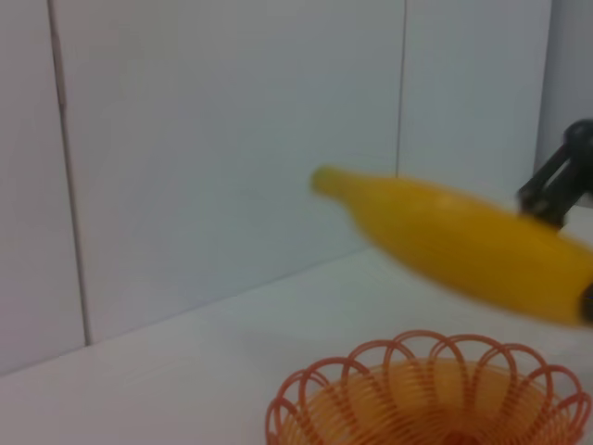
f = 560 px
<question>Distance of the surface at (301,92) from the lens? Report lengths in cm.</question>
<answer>Its depth is about 53.2 cm.</answer>
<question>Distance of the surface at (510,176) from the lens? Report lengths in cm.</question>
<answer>Its depth is about 88.6 cm.</answer>
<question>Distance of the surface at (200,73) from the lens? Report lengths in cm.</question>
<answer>Its depth is about 45.0 cm.</answer>
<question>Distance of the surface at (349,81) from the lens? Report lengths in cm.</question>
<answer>Its depth is about 57.6 cm.</answer>
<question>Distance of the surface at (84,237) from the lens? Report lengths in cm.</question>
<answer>Its depth is about 41.3 cm.</answer>
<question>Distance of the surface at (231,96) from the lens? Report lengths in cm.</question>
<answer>Its depth is about 47.6 cm.</answer>
